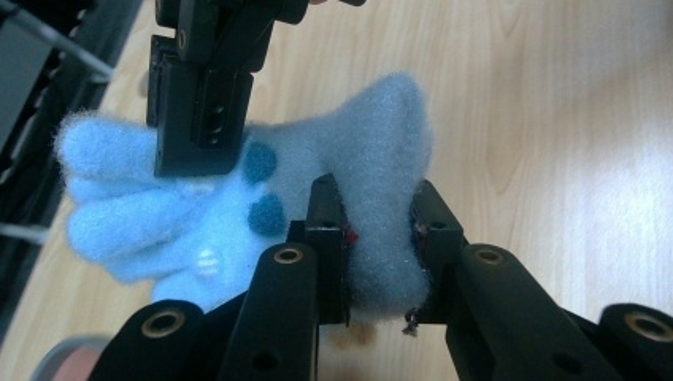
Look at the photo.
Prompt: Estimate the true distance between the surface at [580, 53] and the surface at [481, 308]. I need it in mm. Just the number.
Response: 257

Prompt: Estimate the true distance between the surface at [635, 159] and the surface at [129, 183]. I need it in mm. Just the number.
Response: 266

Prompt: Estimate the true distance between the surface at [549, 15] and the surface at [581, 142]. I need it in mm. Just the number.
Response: 105

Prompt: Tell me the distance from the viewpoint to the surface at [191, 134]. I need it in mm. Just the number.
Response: 105

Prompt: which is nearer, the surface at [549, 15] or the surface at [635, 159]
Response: surface at [635, 159]

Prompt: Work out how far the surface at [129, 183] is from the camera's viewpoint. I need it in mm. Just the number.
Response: 111

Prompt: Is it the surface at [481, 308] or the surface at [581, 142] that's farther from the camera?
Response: surface at [581, 142]

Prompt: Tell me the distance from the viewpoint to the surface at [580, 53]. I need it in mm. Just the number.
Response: 238

